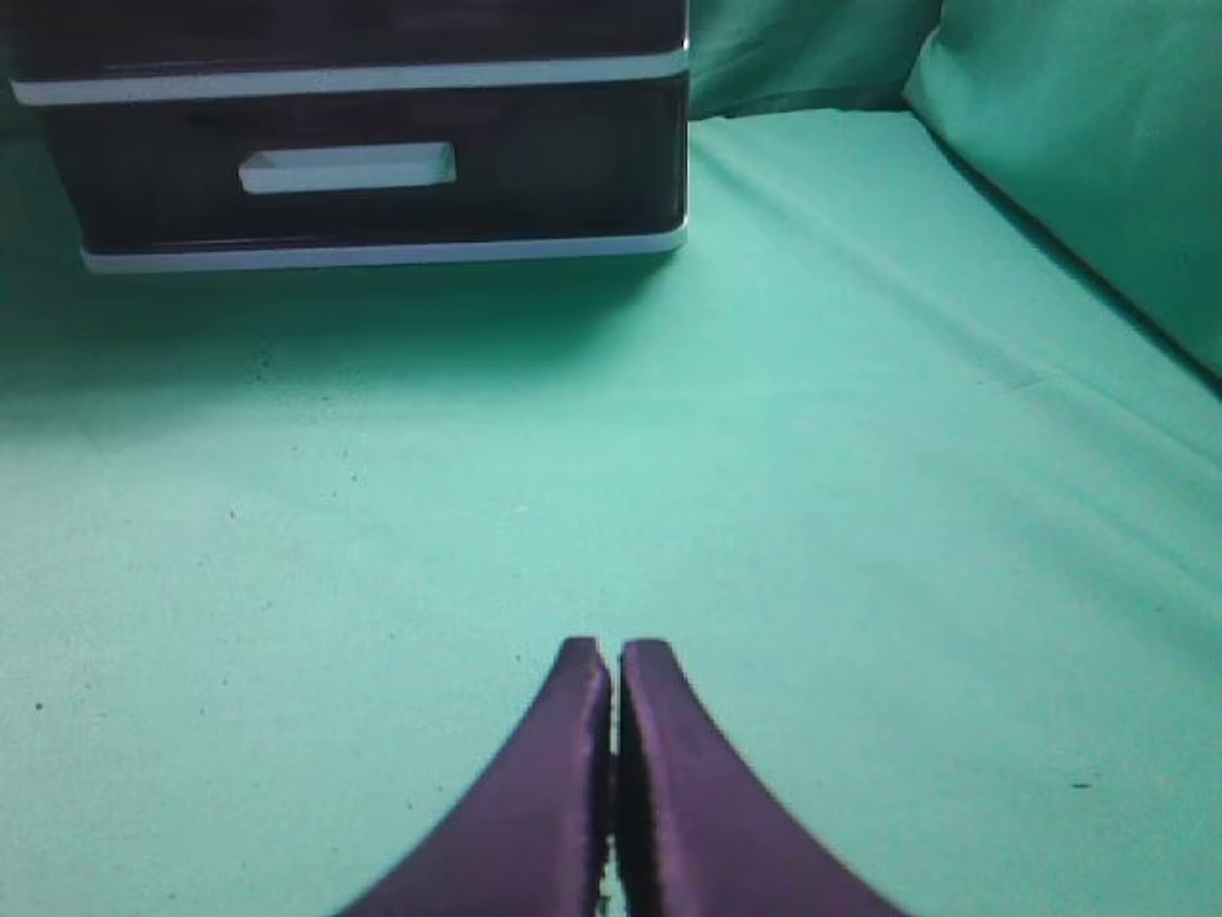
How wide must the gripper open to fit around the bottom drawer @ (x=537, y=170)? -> The bottom drawer @ (x=537, y=170): about 3.3 inches.
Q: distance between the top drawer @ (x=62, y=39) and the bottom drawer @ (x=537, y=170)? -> Approximately 8.8 inches.
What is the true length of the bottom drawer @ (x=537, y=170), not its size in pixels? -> About 12.4 inches.
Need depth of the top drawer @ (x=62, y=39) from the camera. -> Its depth is about 17.1 inches.
